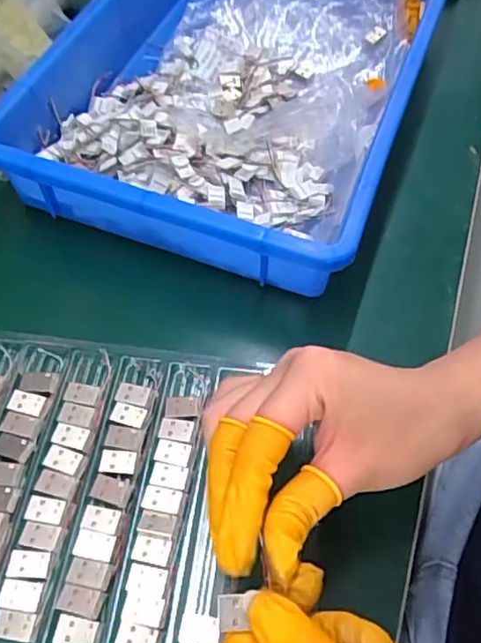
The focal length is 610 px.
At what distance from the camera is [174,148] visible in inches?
16.60

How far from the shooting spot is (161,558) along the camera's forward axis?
0.989 ft

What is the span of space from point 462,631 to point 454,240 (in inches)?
9.86

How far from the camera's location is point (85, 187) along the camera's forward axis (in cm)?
35.7

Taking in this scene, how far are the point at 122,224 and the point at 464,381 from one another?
229mm

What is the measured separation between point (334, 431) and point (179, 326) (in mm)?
198

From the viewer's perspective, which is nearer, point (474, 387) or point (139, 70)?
point (474, 387)

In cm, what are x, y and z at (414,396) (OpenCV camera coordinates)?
(7.4, 3.2, 25.8)

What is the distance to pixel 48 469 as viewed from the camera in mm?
324

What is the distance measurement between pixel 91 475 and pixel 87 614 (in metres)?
0.065

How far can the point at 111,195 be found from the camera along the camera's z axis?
0.354 meters

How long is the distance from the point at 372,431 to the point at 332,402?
21mm

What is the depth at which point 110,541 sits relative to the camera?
306 mm

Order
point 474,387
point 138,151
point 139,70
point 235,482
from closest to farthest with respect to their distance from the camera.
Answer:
point 235,482, point 474,387, point 138,151, point 139,70

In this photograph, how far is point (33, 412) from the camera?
0.341 m

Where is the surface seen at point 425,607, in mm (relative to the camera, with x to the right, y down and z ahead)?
(125, 191, 416)

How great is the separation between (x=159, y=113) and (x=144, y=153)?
0.045 m

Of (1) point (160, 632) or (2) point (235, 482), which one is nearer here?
(2) point (235, 482)

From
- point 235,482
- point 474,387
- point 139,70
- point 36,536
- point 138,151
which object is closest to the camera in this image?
point 235,482

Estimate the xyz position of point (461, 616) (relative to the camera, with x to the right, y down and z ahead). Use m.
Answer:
(0.139, 0.185, 0.390)

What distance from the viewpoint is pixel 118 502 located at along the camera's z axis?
1.039 feet

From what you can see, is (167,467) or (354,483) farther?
(167,467)

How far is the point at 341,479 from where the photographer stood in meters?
0.251
